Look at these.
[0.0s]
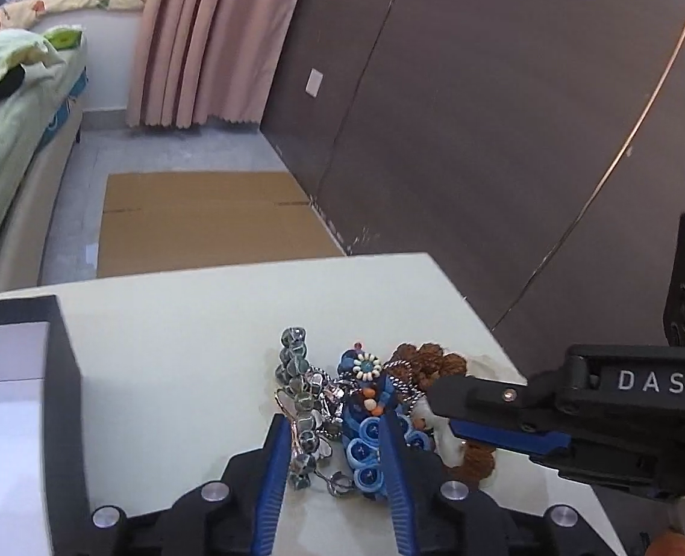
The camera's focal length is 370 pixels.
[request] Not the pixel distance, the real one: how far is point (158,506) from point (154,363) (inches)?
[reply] 3.1 in
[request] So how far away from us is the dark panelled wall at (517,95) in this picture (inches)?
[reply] 23.2 in
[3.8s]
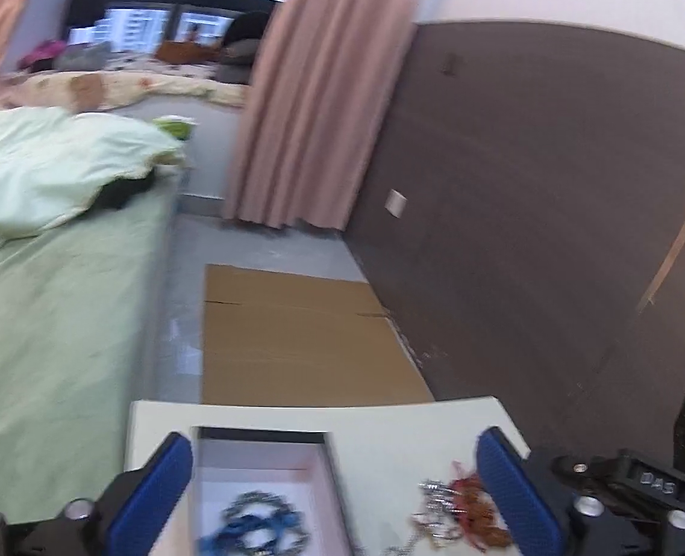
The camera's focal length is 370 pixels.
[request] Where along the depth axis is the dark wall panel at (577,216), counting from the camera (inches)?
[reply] 28.6 in
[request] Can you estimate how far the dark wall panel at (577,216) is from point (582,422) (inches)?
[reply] 18.2 in
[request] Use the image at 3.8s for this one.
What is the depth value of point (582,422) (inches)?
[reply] 24.7 in
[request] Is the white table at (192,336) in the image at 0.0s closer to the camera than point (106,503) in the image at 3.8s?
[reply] nope
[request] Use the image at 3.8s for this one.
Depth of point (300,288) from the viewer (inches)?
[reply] 56.2 in
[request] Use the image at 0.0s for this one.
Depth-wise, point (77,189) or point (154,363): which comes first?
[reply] point (154,363)
